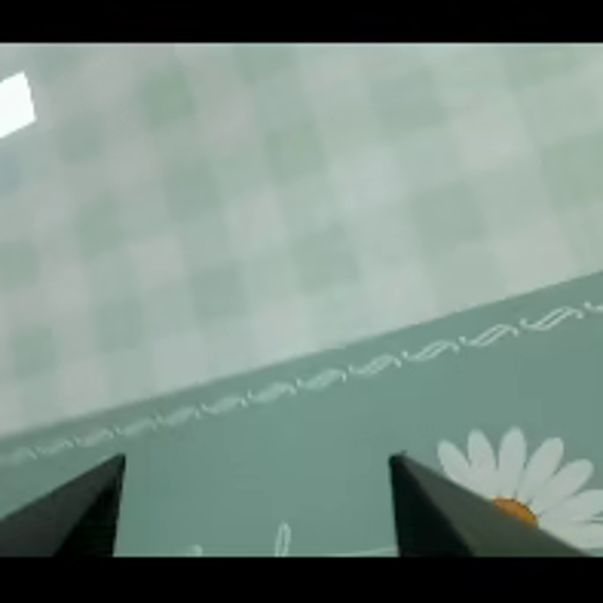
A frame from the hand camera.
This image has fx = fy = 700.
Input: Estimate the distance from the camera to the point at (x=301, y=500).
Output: Roughly 45.4 centimeters.
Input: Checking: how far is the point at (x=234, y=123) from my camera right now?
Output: The camera is 49.9 centimeters from the point at (x=234, y=123).
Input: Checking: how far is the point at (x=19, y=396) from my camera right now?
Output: 52.2 centimeters from the camera.
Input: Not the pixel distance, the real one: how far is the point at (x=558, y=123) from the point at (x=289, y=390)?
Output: The distance is about 22.8 centimeters.
